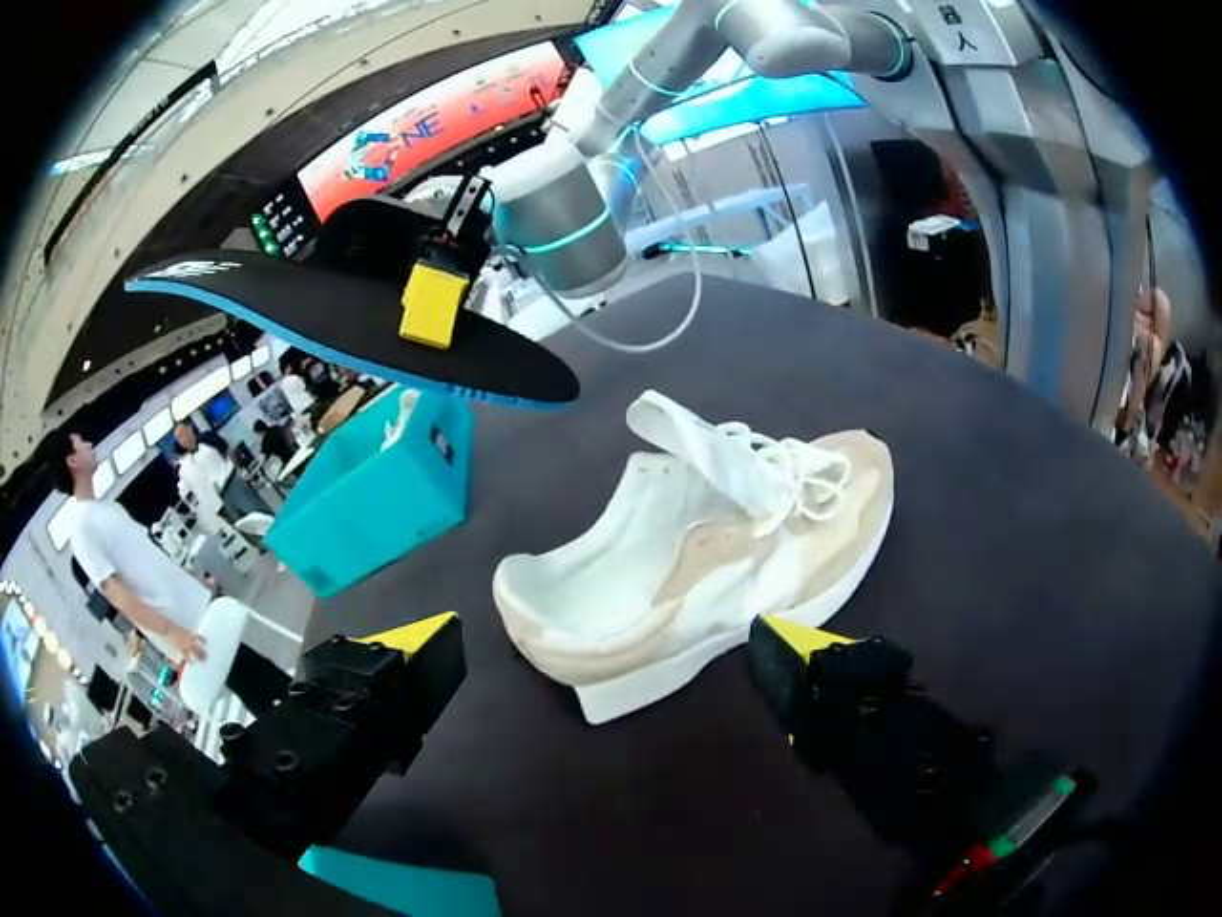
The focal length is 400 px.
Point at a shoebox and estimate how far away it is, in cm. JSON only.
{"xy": [367, 501], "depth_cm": 44.0}
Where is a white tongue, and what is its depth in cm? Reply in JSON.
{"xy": [728, 463], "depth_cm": 17.6}
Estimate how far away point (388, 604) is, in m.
0.43
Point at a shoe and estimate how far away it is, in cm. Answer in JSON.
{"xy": [736, 526], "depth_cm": 19.0}
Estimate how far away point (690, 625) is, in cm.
19.5
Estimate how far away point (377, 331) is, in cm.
12.8
